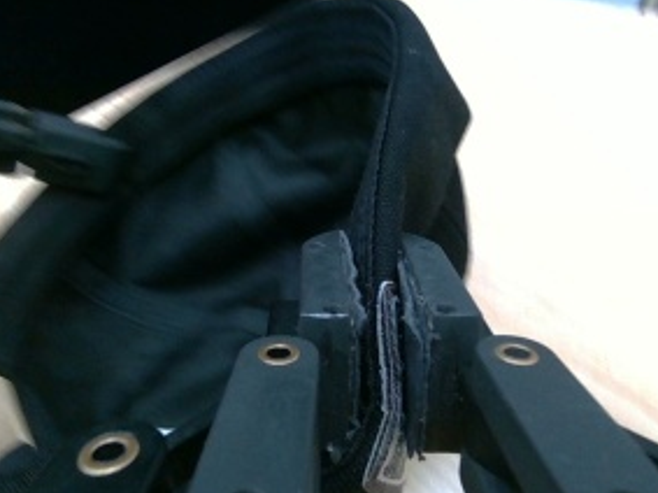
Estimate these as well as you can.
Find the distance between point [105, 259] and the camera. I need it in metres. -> 0.224 metres
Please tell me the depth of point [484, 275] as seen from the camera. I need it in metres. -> 0.240 metres
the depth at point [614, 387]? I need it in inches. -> 7.6 inches
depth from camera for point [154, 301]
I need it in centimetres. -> 21.9 centimetres
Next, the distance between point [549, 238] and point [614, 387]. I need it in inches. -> 3.2 inches
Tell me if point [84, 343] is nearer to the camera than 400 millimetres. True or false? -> true
